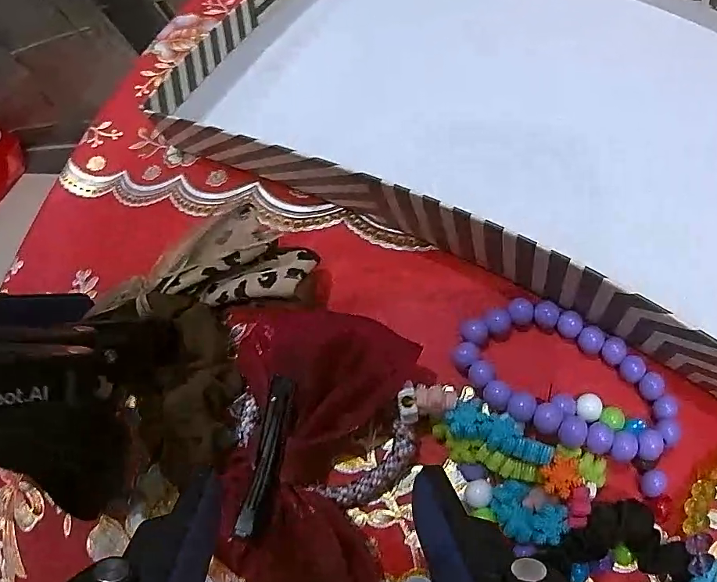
Prompt: Is the point at (x=55, y=306) nearer the camera than the point at (x=639, y=252) is?
Response: no

Prompt: I'm trying to figure out if the point at (x=381, y=217) or the point at (x=373, y=544) is closer to the camera. Which?
Response: the point at (x=373, y=544)

Prompt: I'd like the distance from the camera to the point at (x=432, y=315). (in metres)
Response: 0.176 m

